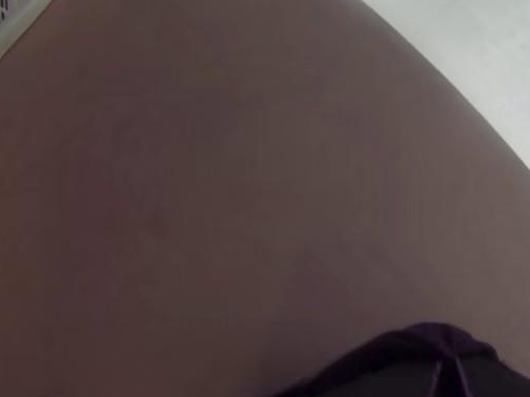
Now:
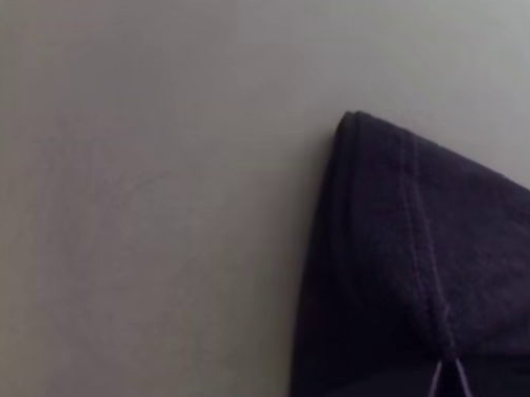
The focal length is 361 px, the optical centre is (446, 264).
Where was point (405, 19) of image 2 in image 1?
[338, 304]
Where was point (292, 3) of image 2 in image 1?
[212, 285]
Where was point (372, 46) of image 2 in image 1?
[296, 345]
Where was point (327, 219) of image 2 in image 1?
out of view
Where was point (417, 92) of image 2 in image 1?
hidden
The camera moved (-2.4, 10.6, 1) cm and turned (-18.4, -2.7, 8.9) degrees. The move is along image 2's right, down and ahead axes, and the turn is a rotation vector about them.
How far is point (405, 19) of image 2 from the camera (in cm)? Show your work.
Same point in image 1: (338, 304)
Lens distortion: too large to triangulate
Estimated depth: about 16.4 cm
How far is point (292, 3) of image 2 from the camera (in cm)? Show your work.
Same point in image 1: (212, 285)
Lens distortion: too large to triangulate
Estimated depth: about 12.8 cm
